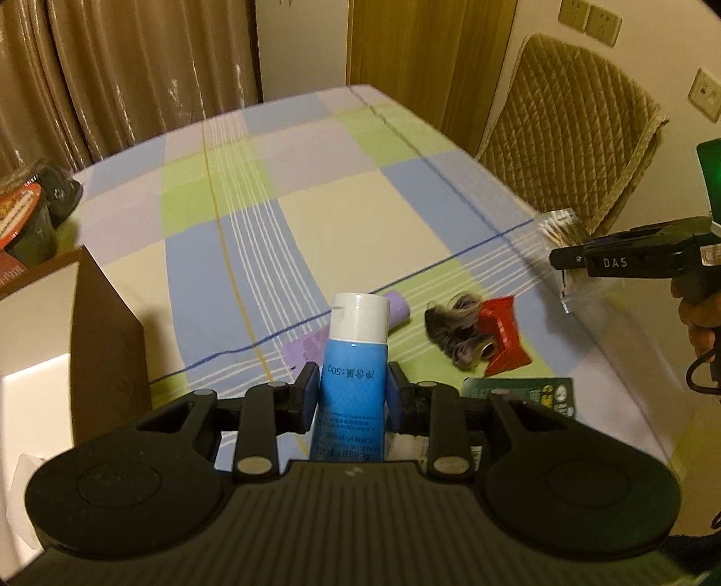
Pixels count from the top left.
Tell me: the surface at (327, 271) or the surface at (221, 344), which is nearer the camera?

The surface at (221, 344) sits closer.

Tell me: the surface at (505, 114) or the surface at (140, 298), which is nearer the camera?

The surface at (140, 298) sits closer.

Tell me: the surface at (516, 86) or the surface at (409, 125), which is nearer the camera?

The surface at (409, 125) sits closer.

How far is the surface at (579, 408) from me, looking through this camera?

About 9.7 in.

